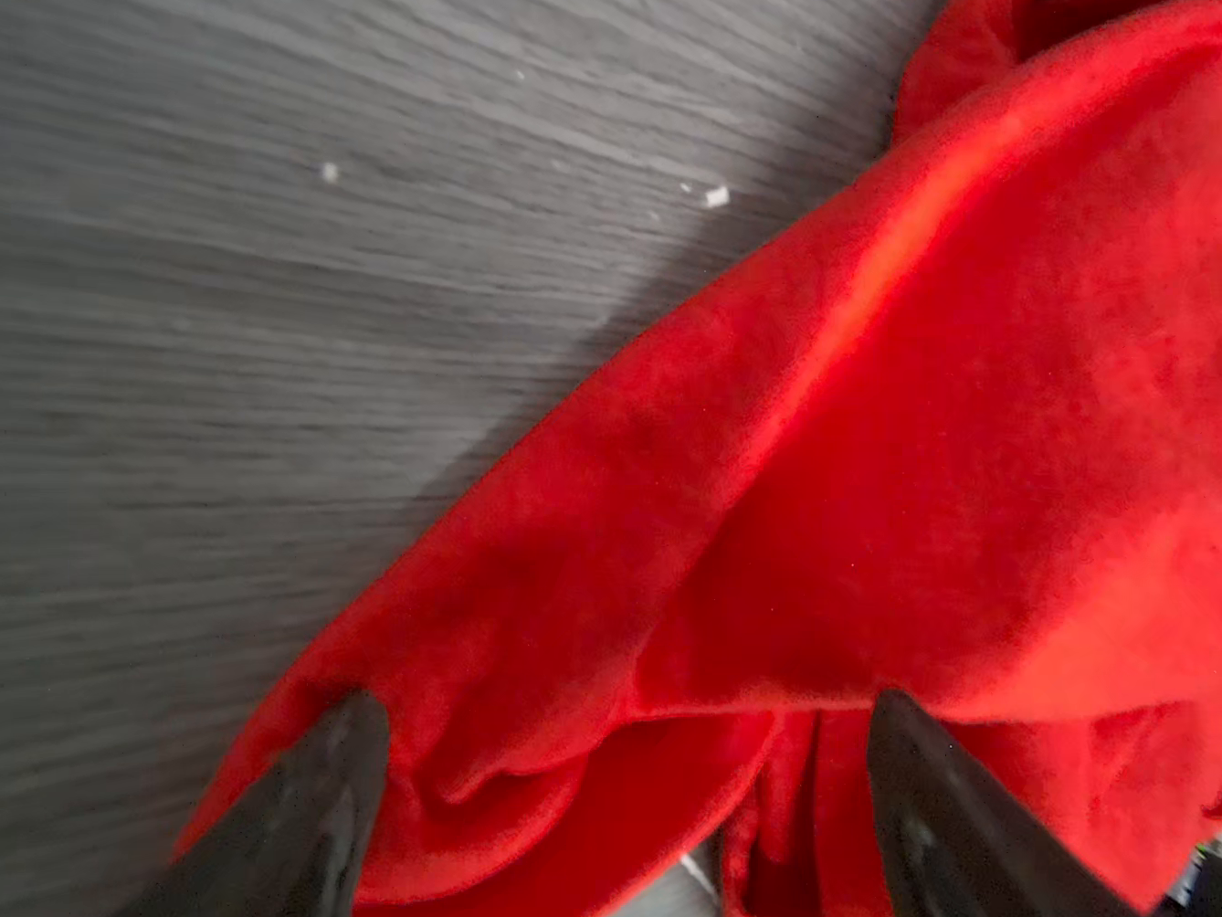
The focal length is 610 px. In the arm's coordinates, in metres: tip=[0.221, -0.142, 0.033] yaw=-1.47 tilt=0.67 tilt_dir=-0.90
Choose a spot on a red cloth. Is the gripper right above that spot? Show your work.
Red cloth: pixel (1103, 470)
Spot straight below the gripper: (585, 708)
Offset right in the picture ≈ 0.081 m
Offset up in the picture ≈ 0.034 m
Picture right, in the arm's axes = (cos(yaw), sin(yaw)) = (cos(-1.47), sin(-1.47)) = (0.101, -0.995)
Picture up, in the arm's axes = (-sin(yaw), cos(yaw)) = (0.995, 0.101)
Move = offset right * picture right + offset up * picture up = 0.081 * (0.101, -0.995) + 0.034 * (0.995, 0.101) = (0.042, -0.077) m
Goal = tip + move = (0.221, -0.142) + (0.042, -0.077) = (0.263, -0.219) m
Distance to move = sqrt(0.042^2 + (-0.077)^2) = 0.088 m
Lined up (within 0.02 m)? 0.088 >= 0.02, so no
